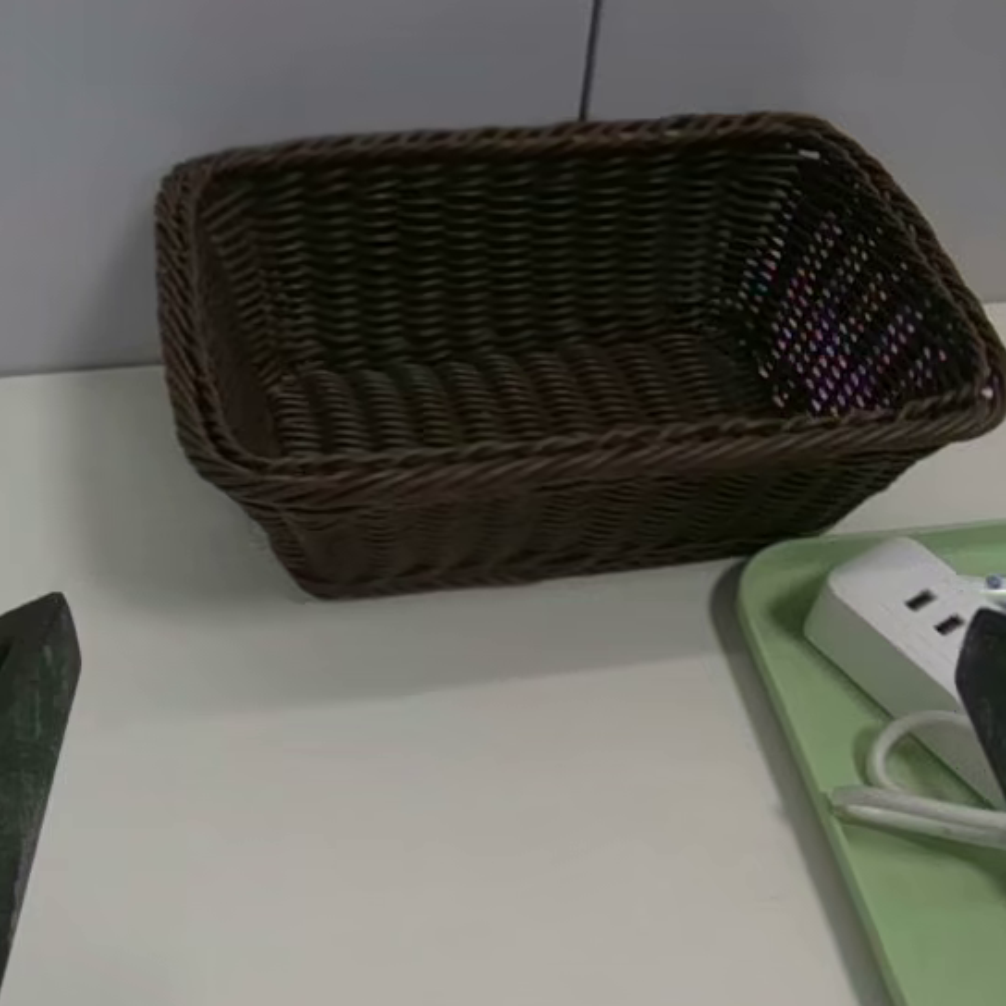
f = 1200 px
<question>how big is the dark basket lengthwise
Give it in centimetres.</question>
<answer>About 29.3 centimeters.</answer>
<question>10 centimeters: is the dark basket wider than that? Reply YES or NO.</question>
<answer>YES.</answer>
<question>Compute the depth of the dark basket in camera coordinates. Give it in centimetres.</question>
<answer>About 55.8 centimeters.</answer>
